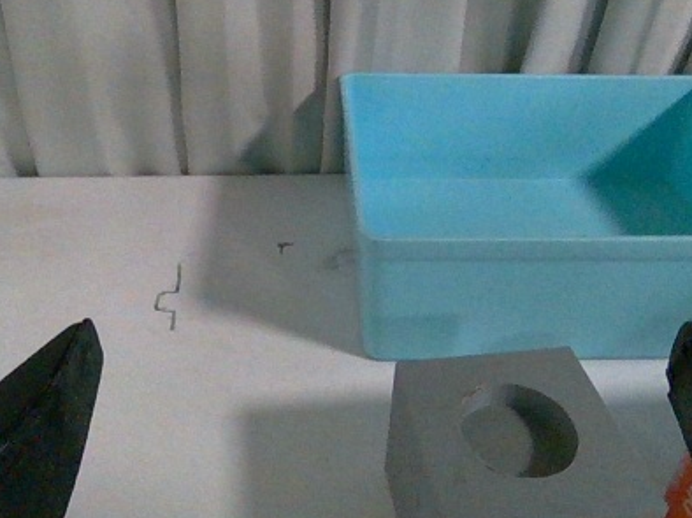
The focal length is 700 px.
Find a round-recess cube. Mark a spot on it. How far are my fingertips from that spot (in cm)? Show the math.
Where the fingertips would meet: at (368, 330), depth ~ 10.2 cm
Round-recess cube: at (510, 487), depth ~ 27.7 cm
Forward = object depth - fingertip depth = 27.7 - 10.2 = 17.5 cm
Right of the fingertips ~ 7.2 cm
Down from the fingertips ~ 10.0 cm
Straight-line distance = sqrt(forward**2 + right**2 + down**2) = sqrt(17.5**2 + 7.2**2 + 10.0**2) = 21.4 cm
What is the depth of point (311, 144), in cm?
63.1
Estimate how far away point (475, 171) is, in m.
0.63
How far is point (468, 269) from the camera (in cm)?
39.4
